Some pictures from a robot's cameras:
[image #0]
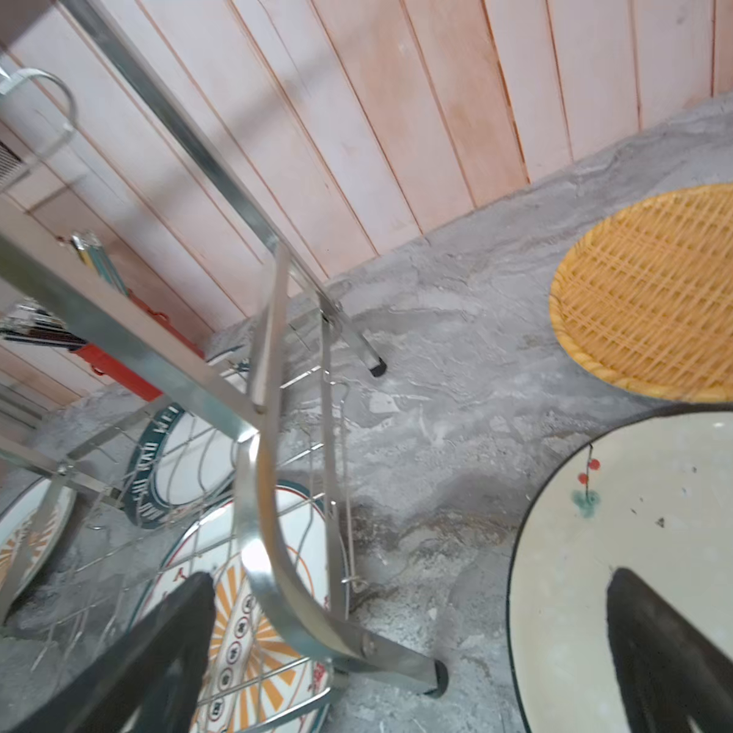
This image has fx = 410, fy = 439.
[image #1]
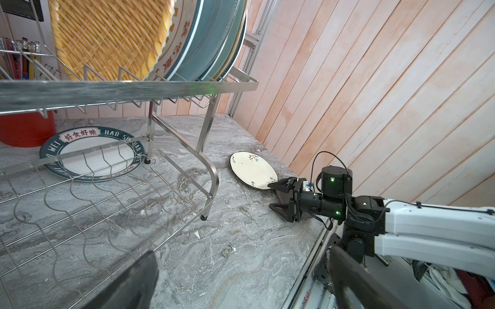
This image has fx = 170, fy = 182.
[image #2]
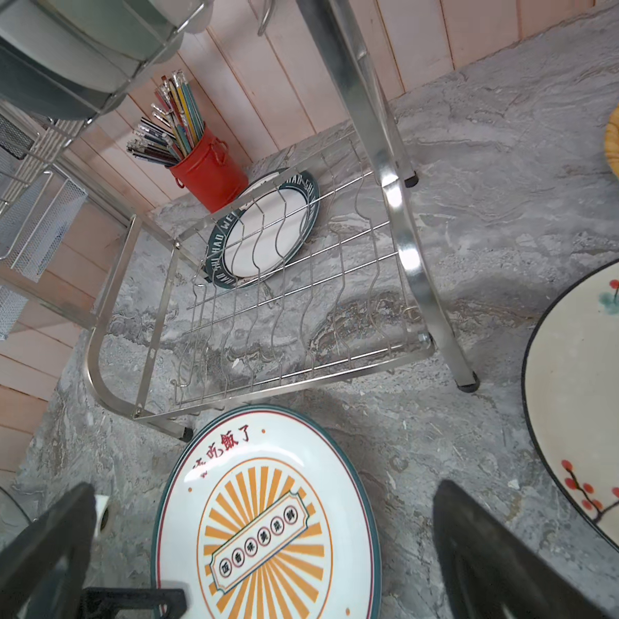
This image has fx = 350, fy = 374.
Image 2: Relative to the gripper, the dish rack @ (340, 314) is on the right.
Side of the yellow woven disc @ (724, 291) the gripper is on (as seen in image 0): left
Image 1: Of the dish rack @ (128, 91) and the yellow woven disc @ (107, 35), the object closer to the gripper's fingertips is the dish rack.
